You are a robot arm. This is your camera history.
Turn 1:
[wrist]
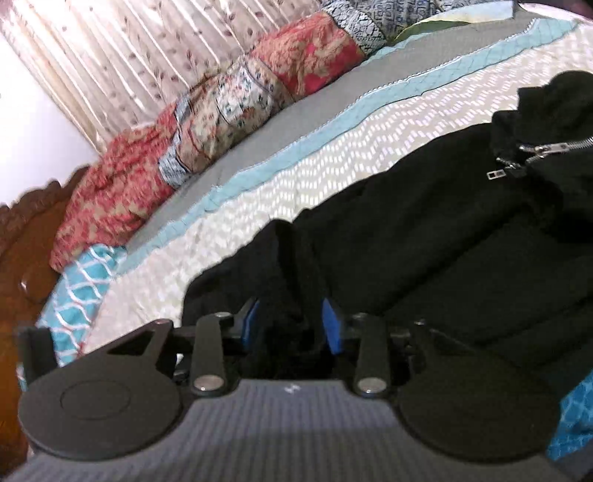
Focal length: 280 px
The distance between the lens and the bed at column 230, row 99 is 56.1 centimetres.
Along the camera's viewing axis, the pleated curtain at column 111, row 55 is 93.2 centimetres out.
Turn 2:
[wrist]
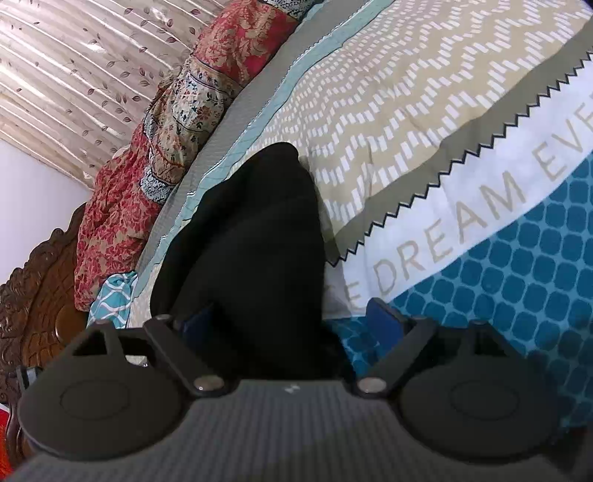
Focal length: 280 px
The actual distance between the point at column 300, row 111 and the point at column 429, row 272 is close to 24.5 centimetres.
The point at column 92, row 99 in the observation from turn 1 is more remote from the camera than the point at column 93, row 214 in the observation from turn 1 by 26.7 centimetres.
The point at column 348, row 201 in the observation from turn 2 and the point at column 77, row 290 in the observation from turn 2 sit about 122.8 centimetres from each other.
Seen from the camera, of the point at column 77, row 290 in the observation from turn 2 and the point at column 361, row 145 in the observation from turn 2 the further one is the point at column 77, row 290 in the observation from turn 2.
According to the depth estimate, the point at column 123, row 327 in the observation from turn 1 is 39.0 centimetres from the camera.
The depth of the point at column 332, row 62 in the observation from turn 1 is 50.6 centimetres.
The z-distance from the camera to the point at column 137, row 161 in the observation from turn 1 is 90.3 centimetres.
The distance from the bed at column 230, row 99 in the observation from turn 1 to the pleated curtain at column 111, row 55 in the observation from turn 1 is 106.5 centimetres.
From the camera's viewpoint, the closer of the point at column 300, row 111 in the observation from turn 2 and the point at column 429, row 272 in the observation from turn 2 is the point at column 429, row 272 in the observation from turn 2.
